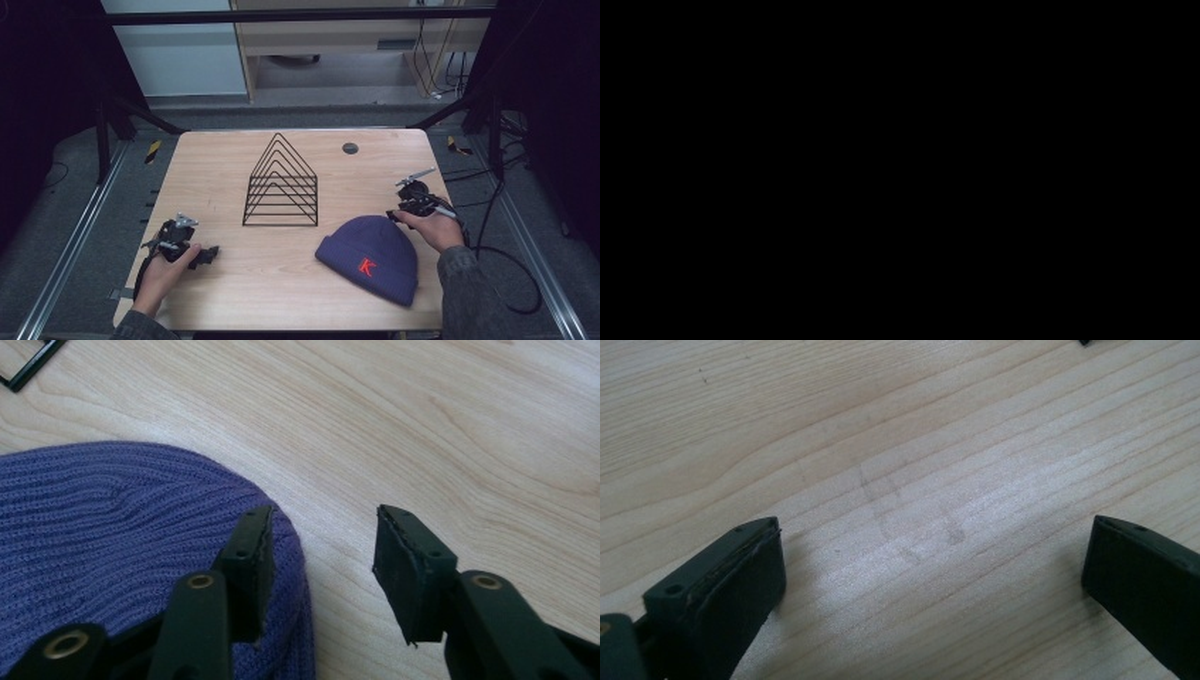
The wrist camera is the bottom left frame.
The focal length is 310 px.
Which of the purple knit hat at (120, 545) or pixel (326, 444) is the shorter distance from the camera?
The purple knit hat at (120, 545).
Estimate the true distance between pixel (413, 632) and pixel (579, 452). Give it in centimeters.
15.8 centimeters.
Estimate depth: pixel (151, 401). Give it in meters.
0.169 meters.
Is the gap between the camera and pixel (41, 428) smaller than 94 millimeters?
No.
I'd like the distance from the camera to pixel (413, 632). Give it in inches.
3.0 inches.
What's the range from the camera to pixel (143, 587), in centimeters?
11.4 centimeters.
